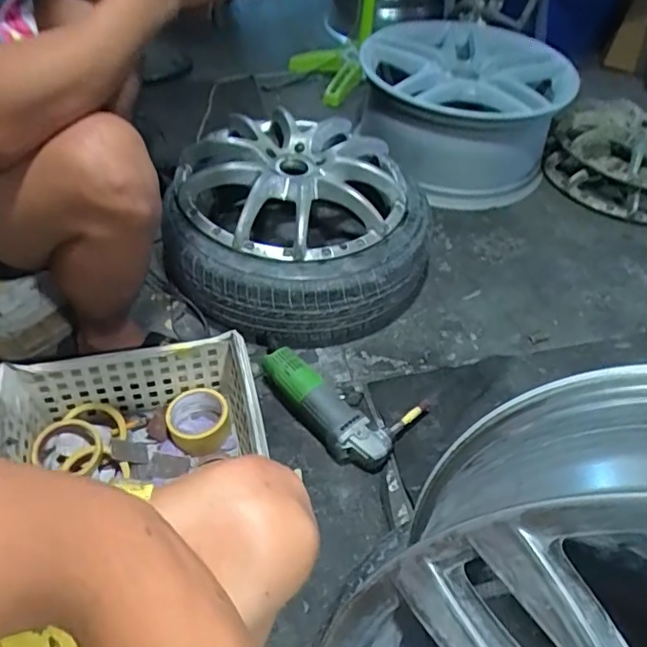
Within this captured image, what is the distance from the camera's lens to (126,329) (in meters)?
0.86

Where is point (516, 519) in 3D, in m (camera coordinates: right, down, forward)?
(0.099, 0.101, 0.281)

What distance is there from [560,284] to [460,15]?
3.551ft

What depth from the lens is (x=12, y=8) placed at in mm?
725

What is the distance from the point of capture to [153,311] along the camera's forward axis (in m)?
1.05

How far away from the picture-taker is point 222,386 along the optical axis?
0.89 m

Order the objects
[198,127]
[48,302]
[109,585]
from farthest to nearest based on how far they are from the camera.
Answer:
[198,127], [48,302], [109,585]

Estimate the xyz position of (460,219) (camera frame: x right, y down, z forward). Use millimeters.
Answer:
(323, -246, 1295)

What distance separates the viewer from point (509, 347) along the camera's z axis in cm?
102.5

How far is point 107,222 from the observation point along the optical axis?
57.8cm

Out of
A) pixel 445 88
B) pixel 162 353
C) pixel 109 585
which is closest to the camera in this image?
pixel 109 585

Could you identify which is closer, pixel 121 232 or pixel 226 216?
pixel 121 232

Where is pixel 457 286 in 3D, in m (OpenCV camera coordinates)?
(0.279, -0.076, 1.144)

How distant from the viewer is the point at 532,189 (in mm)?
1385

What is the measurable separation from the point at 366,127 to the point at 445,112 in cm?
19.7

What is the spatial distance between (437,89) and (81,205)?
3.008 ft

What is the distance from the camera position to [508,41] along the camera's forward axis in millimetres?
1341

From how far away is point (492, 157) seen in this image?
1260 millimetres

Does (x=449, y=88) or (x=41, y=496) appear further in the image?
(x=449, y=88)

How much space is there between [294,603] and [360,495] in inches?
7.05

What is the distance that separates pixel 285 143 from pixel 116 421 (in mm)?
587

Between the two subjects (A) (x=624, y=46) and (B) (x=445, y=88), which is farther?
(A) (x=624, y=46)

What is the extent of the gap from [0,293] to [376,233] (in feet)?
2.14
